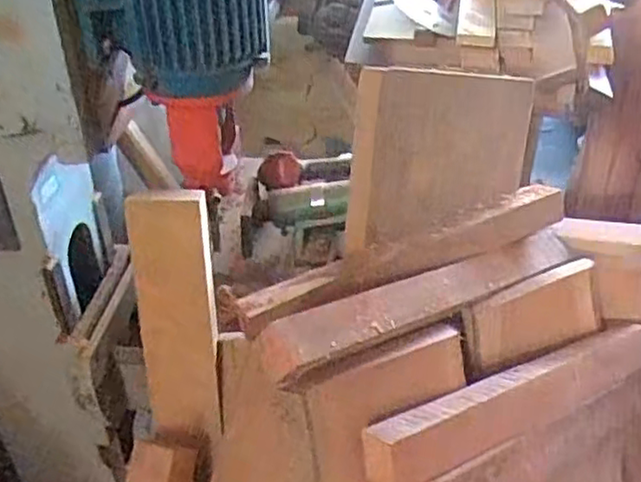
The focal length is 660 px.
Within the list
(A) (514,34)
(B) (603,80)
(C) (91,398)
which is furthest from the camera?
(A) (514,34)

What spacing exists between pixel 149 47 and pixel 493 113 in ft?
1.357

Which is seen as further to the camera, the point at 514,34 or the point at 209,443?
the point at 514,34

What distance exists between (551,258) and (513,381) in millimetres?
200

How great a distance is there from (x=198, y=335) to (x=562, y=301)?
0.429 metres

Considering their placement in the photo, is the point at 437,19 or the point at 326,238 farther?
the point at 437,19

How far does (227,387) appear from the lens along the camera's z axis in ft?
2.636

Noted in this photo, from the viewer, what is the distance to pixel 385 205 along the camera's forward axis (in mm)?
773

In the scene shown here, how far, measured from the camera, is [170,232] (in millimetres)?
732

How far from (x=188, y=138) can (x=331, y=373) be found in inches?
13.06

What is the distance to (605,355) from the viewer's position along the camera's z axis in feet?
2.505

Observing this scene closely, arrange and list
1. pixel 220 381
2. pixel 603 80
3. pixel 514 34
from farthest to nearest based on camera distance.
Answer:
pixel 514 34, pixel 603 80, pixel 220 381

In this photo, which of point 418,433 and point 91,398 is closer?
point 418,433

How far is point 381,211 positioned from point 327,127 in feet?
6.152

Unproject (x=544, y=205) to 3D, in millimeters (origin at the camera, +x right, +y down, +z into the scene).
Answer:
(274, -44, 812)

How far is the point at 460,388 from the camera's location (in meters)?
0.676

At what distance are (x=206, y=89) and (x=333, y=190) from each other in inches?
11.51

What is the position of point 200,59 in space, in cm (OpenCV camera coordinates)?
(-12.8, -19.3, 70.6)

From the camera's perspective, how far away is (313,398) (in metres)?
0.612

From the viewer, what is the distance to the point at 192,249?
74.5 centimetres

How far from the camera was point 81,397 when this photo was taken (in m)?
0.916

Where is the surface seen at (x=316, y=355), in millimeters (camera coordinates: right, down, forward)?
(-4, 104, 602)

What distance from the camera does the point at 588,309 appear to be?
0.790 meters
